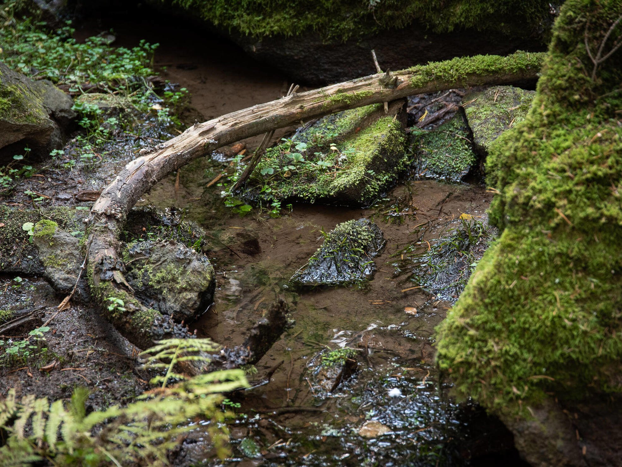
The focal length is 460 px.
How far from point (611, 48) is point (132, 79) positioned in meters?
6.33

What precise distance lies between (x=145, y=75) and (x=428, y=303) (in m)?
5.52

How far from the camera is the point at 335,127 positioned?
19.6ft

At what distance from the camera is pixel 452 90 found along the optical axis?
639cm

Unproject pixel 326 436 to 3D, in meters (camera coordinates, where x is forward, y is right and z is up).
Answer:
(2.70, 0.09, -1.19)

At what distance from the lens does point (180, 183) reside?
18.4ft

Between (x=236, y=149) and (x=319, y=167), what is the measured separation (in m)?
1.40

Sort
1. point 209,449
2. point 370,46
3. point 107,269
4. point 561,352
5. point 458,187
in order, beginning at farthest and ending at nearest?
point 370,46 > point 458,187 > point 107,269 > point 209,449 > point 561,352

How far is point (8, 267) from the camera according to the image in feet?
13.4

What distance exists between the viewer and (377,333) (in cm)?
349

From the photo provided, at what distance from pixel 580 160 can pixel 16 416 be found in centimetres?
335

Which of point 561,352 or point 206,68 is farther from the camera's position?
point 206,68

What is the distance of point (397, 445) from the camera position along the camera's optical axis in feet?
8.54

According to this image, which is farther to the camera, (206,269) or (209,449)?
(206,269)

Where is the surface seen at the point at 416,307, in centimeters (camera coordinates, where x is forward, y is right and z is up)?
(372, 85, -60)

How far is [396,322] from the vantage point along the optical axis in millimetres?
3582

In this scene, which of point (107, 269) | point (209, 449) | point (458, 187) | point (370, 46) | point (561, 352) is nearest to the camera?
point (561, 352)

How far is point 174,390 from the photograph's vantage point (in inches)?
90.3

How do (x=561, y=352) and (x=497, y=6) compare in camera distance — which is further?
(x=497, y=6)

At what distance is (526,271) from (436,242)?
6.79 feet

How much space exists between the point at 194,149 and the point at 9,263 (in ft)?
6.56

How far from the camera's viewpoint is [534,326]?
7.32 feet

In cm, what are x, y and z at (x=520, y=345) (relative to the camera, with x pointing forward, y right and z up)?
(225, 102, -55)
